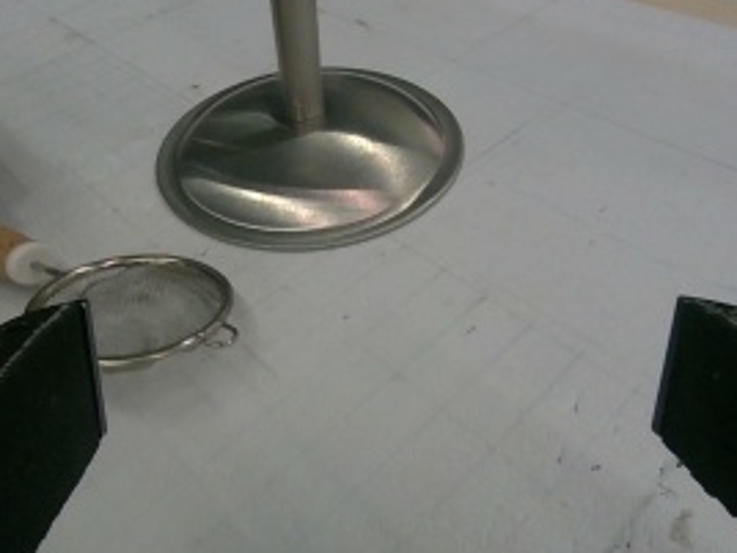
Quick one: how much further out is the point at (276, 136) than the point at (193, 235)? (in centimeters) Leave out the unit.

4

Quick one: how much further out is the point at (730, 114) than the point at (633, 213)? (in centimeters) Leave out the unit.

5

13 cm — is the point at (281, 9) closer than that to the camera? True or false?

False.

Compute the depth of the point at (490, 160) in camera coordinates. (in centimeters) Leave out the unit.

28

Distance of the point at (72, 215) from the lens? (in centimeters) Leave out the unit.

26

